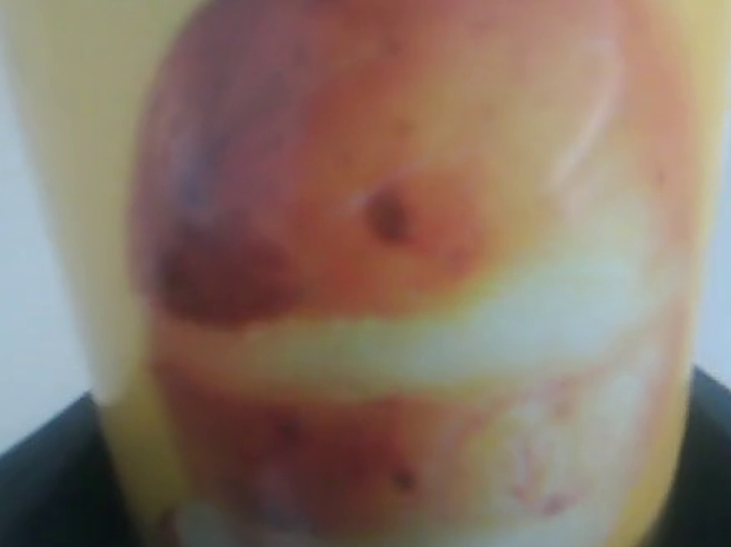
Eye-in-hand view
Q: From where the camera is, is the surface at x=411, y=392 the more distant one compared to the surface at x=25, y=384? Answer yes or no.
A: no
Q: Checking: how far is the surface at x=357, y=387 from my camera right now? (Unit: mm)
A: 78 mm
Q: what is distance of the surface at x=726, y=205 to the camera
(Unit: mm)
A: 256 mm
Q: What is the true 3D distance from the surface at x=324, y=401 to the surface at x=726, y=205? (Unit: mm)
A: 216 mm
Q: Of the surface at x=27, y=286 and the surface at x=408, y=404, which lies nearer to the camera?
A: the surface at x=408, y=404
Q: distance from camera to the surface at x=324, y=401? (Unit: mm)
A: 79 mm
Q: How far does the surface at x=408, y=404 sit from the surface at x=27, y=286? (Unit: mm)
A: 172 mm
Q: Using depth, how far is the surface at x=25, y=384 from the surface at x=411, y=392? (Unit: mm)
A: 181 mm
